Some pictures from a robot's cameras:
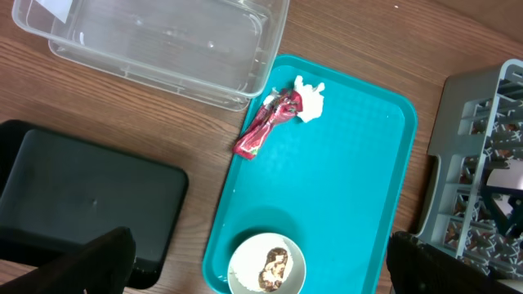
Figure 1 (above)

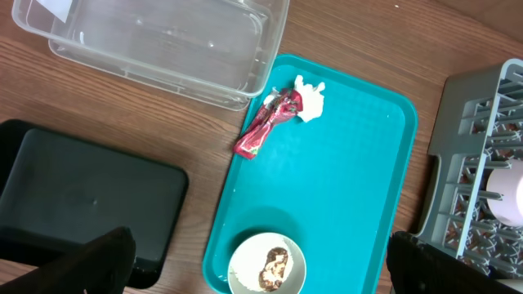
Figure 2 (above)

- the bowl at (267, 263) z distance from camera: 43 cm
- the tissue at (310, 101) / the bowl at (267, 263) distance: 27 cm
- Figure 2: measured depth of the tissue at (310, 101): 44 cm
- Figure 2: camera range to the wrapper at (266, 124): 42 cm
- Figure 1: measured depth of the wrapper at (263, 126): 42 cm
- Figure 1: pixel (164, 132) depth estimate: 43 cm
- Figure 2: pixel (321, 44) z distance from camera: 48 cm
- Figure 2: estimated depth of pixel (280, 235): 43 cm
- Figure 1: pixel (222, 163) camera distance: 45 cm
